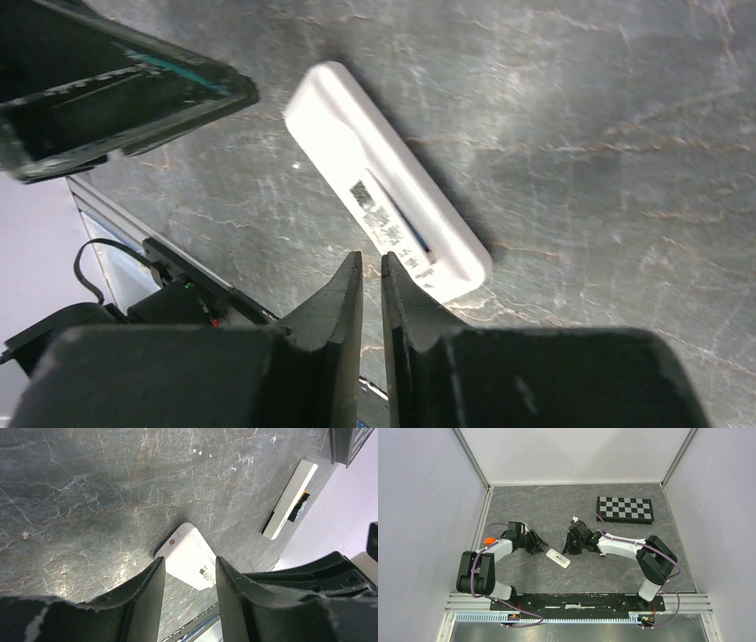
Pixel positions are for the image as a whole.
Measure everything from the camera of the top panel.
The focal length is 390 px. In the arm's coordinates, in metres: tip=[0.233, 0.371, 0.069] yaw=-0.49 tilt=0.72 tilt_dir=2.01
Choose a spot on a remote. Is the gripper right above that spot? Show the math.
Remote: at (357, 160)
Where the gripper would land: (420, 219)
Offset right in the picture ~ -0.035 m
Offset up in the picture ~ 0.022 m
Picture right, in the arm's axes = (cos(yaw), sin(yaw)) = (cos(-0.49), sin(-0.49)) = (0.882, -0.471)
Picture up, in the arm's axes = (-sin(yaw), cos(yaw)) = (0.471, 0.882)
Move = offset right * picture right + offset up * picture up = -0.035 * (0.882, -0.471) + 0.022 * (0.471, 0.882) = (-0.021, 0.036) m
New position = tip + move = (0.233, 0.371) + (-0.021, 0.036) = (0.212, 0.407) m
Distance to move = sqrt((-0.021)**2 + 0.036**2) = 0.042 m
Lined up (within 0.02 m)? 0.042 >= 0.02, so no
